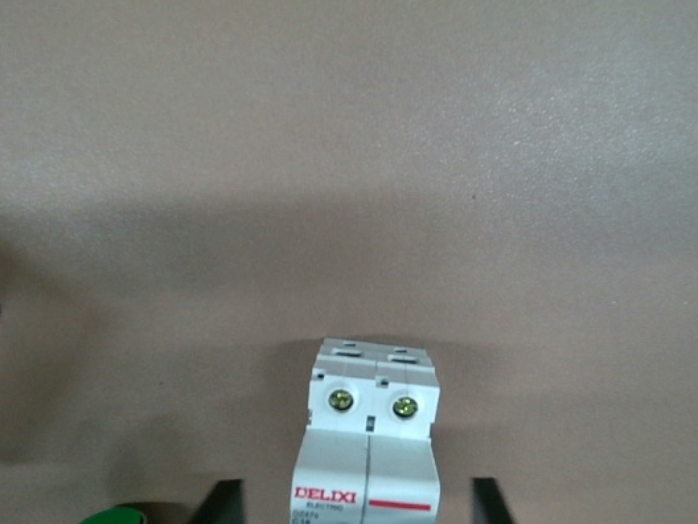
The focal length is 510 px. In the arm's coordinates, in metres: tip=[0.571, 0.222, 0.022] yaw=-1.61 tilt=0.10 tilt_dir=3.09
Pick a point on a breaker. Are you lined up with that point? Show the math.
Breaker: pixel (365, 488)
Spot straight below the gripper: (356, 498)
Offset right in the image ≈ 0.004 m
Offset up in the image ≈ 0.024 m
Image right, in the arm's axes = (cos(yaw), sin(yaw)) = (cos(-1.61), sin(-1.61)) = (-0.039, -0.999)
Image up, in the arm's axes = (-sin(yaw), cos(yaw)) = (0.999, -0.039)
Move = offset right * image right + offset up * image up = 0.004 * (-0.039, -0.999) + 0.024 * (0.999, -0.039) = (0.024, -0.005) m
New position = tip + move = (0.571, 0.222) + (0.024, -0.005) = (0.595, 0.217) m
Distance to move = sqrt(0.024^2 + (-0.005)^2) = 0.025 m
Lined up (within 0.02 m)? 0.025 >= 0.02, so no
